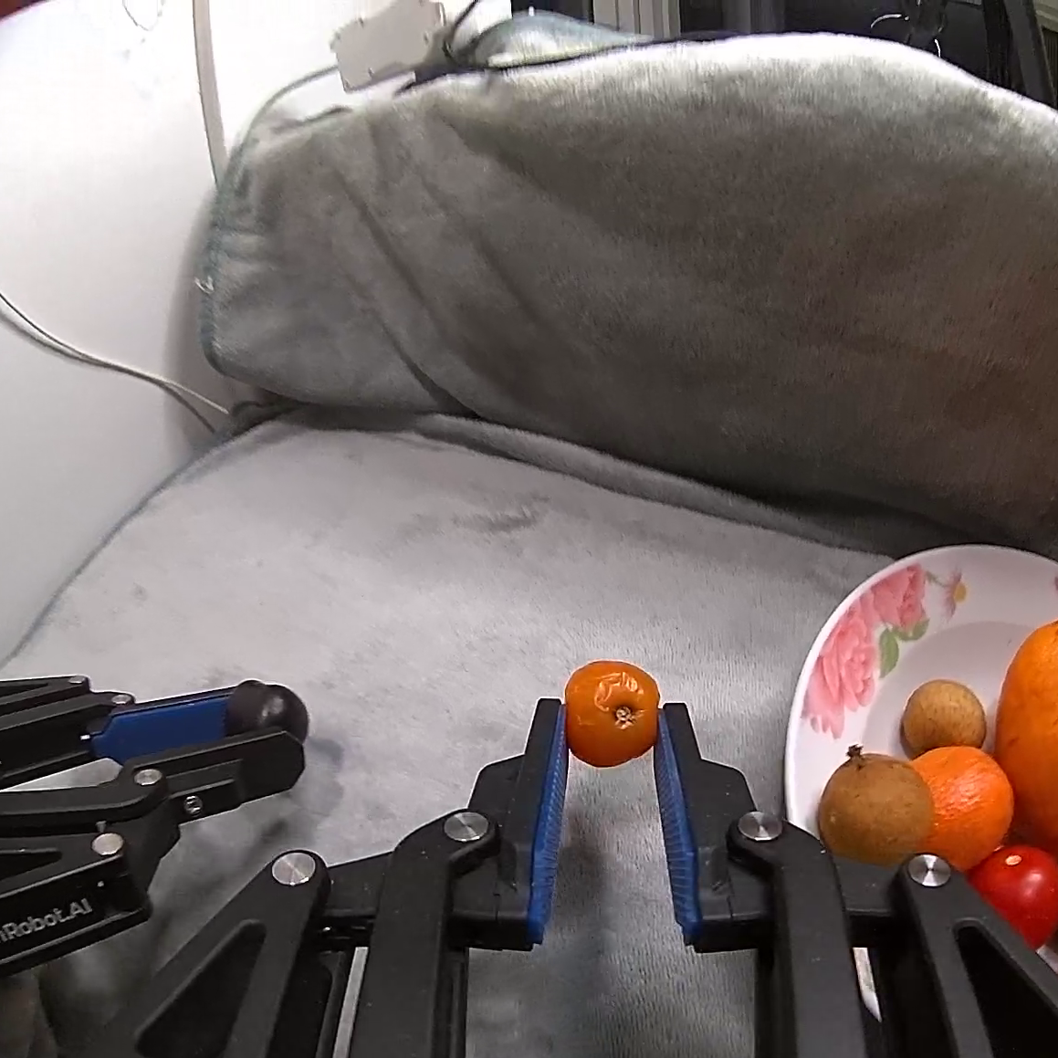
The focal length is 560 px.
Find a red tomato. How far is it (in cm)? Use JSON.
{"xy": [1020, 888], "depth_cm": 9.2}
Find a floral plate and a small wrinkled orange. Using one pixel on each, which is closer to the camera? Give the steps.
Floral plate: pixel (876, 632), depth ≈ 16.1 cm
Small wrinkled orange: pixel (611, 728), depth ≈ 11.3 cm
Compare the depths: 11.3 < 16.1
Closer: small wrinkled orange
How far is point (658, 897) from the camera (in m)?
0.132
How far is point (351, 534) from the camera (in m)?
0.243
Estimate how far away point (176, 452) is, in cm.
30.1
